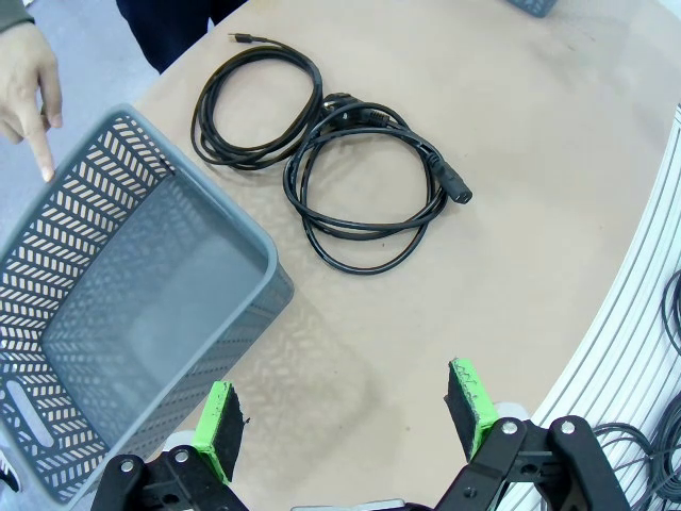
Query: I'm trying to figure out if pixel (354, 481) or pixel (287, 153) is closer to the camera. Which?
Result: Pixel (354, 481), it seems.
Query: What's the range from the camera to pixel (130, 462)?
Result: It's about 82 mm away.
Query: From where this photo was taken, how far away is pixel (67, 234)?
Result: 324 mm or so.
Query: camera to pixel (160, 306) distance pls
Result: It's about 366 mm away.
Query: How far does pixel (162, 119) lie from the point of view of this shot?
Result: Somewhere near 416 mm.
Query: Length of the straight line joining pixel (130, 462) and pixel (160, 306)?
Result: 313 mm
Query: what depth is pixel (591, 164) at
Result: 371 mm or so.
